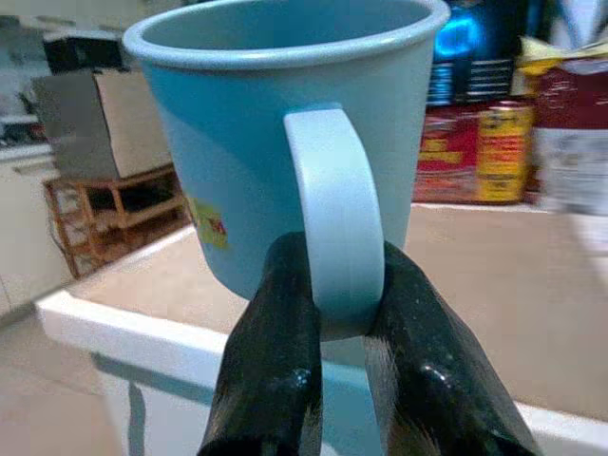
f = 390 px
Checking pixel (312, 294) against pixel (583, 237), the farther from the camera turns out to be pixel (583, 237).
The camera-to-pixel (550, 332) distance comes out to 24.2 cm.
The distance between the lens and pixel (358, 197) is 6.7 cm.
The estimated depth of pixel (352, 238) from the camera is 6.5 cm.
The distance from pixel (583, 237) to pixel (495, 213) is 10.4 cm.
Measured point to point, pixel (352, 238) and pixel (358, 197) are 0.7 cm apart.
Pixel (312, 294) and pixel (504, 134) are 49.2 cm apart.
